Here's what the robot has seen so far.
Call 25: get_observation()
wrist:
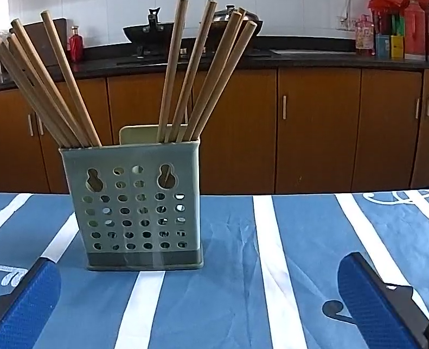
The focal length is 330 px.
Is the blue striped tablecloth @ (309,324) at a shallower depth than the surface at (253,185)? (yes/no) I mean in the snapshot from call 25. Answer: yes
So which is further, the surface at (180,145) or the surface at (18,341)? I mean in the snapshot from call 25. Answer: the surface at (180,145)
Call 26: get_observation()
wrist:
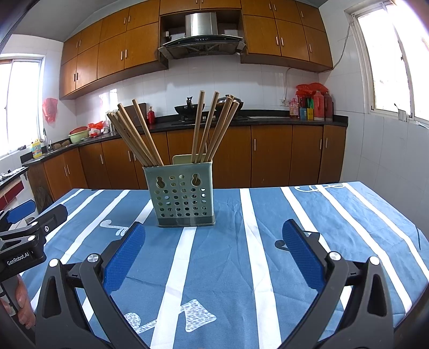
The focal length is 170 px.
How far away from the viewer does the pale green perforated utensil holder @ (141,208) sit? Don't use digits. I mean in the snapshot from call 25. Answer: thirty-two centimetres
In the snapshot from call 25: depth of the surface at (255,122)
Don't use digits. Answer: one hundred forty-eight centimetres
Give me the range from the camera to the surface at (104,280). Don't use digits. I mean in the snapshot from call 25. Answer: thirty-three centimetres
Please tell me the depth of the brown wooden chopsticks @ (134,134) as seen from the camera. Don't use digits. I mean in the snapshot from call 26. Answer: twenty-four centimetres
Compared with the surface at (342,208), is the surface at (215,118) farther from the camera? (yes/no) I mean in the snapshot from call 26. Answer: yes
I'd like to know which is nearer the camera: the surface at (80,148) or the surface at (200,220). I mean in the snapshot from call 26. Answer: the surface at (200,220)
